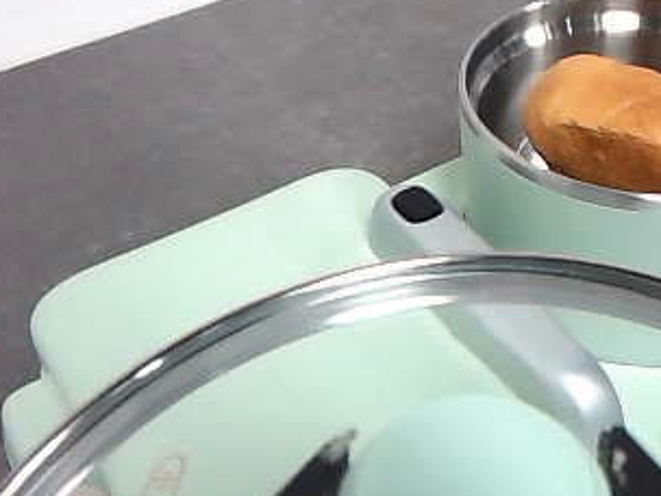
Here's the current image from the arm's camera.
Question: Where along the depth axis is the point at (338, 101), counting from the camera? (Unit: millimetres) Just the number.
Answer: 658

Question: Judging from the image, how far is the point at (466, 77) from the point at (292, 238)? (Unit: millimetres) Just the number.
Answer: 104

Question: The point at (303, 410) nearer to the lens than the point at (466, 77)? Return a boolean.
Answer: True

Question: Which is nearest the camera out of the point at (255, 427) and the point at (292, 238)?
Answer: point at (255, 427)

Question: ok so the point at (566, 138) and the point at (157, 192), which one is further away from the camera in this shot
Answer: point at (157, 192)

